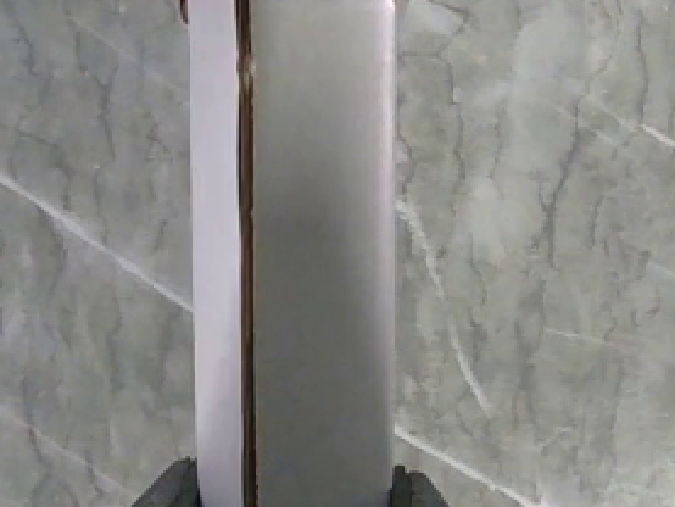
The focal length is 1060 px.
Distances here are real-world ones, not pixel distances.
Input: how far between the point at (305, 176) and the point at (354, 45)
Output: 0.017 m.
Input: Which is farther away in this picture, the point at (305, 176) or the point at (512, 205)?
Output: The point at (512, 205).
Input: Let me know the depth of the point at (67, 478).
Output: 0.214 m.
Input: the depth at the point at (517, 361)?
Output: 0.209 m.
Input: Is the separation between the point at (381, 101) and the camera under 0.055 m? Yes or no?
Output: No.
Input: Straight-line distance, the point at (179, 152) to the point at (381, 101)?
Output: 0.090 m.
